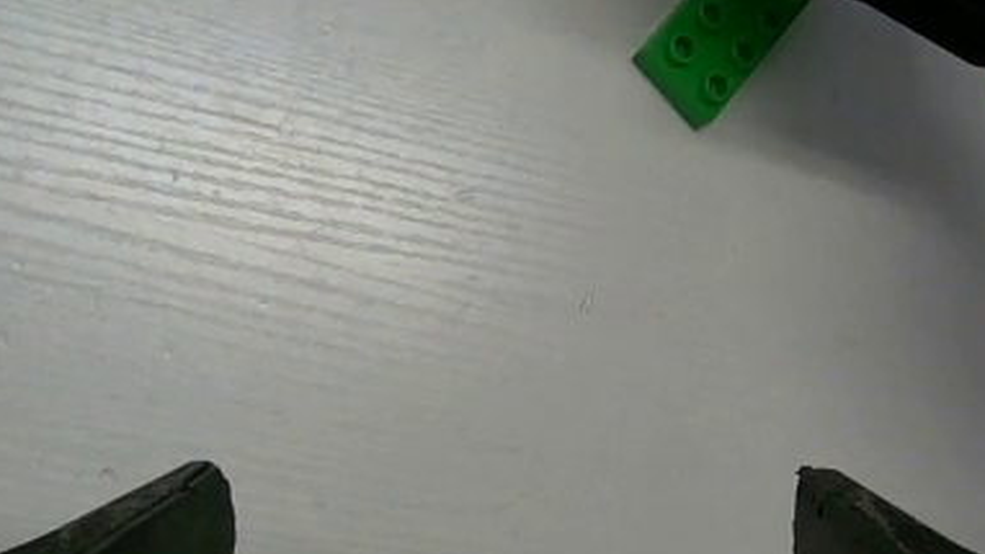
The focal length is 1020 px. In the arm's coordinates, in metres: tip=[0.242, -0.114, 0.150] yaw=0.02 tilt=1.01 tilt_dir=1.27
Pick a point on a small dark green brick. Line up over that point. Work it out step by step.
Small dark green brick: pixel (715, 37)
Spot straight below the gripper: (297, 459)
Error right in the image ~ 0.128 m
Error up in the image ~ 0.134 m
Image right, in the arm's axes = (cos(yaw), sin(yaw)) = (cos(0.02), sin(0.02)) = (1.000, 0.020)
Image up, in the arm's axes = (-sin(yaw), cos(yaw)) = (-0.020, 1.000)
Move = error right * image right + error up * image up = 0.128 * (1.000, 0.020) + 0.134 * (-0.020, 1.000) = (0.125, 0.137) m
New position = tip + move = (0.242, -0.114) + (0.125, 0.137) = (0.367, 0.023) m
Length of the move = sqrt(0.125**2 + 0.137**2) = 0.185 m
Lined up before the move (within 0.02 m)? 0.185 >= 0.02, so no
